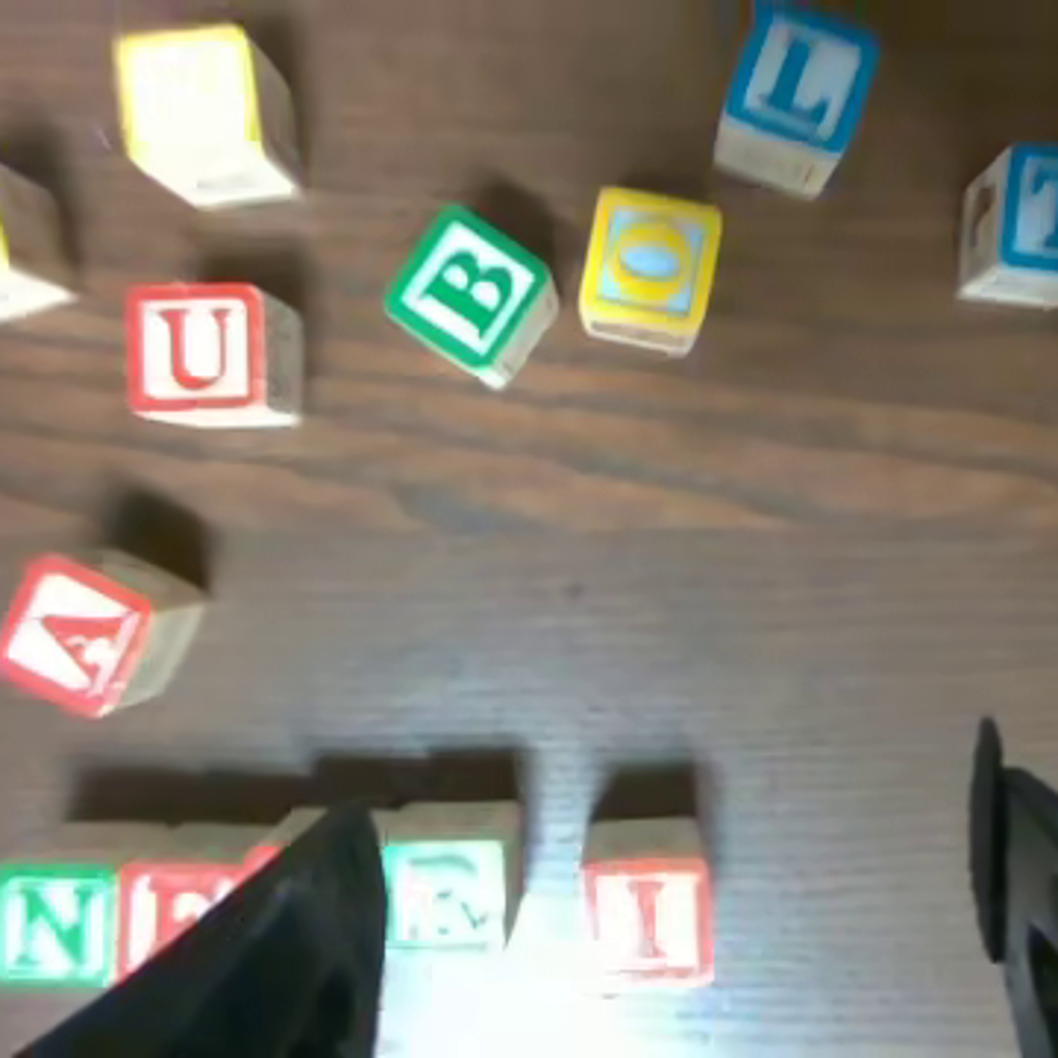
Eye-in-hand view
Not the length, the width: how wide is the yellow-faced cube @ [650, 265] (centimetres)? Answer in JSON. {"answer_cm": 3.0}
